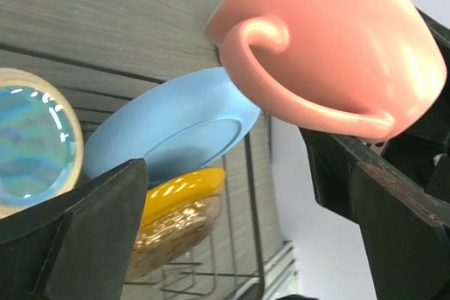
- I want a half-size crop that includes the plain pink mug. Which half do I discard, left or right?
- left
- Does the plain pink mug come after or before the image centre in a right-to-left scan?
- before
